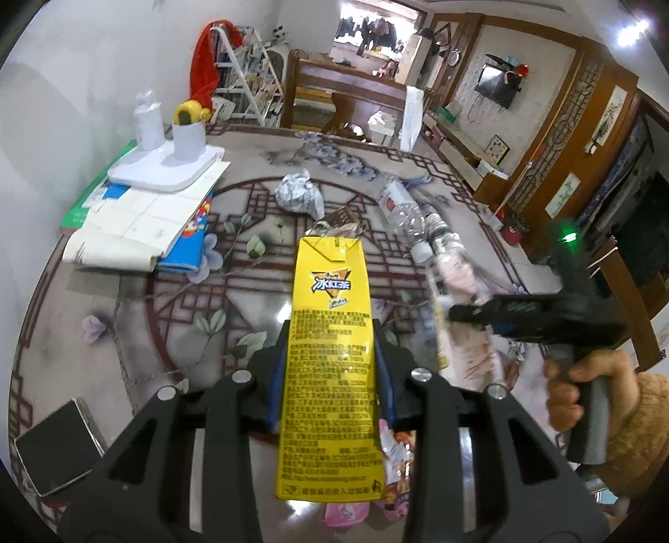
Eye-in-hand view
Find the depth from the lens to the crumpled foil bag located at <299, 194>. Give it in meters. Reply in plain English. The camera is separated from the crumpled foil bag located at <299, 194> by 0.356 meters.
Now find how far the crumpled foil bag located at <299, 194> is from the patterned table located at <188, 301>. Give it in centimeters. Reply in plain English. A straight line from the patterned table located at <188, 301> to the crumpled foil bag located at <299, 194> would be 20.8 centimeters long.
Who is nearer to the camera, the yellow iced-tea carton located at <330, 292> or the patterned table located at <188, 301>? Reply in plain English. Between the yellow iced-tea carton located at <330, 292> and the patterned table located at <188, 301>, the lens is nearest to the yellow iced-tea carton.
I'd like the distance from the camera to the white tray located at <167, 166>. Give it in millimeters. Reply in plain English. The z-distance from the camera to the white tray located at <167, 166> is 341 millimeters.
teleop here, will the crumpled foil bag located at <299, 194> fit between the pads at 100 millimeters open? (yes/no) yes
